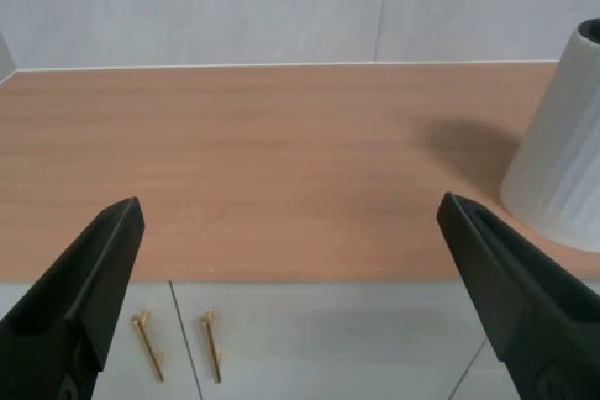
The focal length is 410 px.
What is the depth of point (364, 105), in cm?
71.8
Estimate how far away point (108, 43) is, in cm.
85.1
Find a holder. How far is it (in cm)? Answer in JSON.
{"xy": [598, 136], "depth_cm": 37.3}
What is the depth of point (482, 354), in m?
0.557
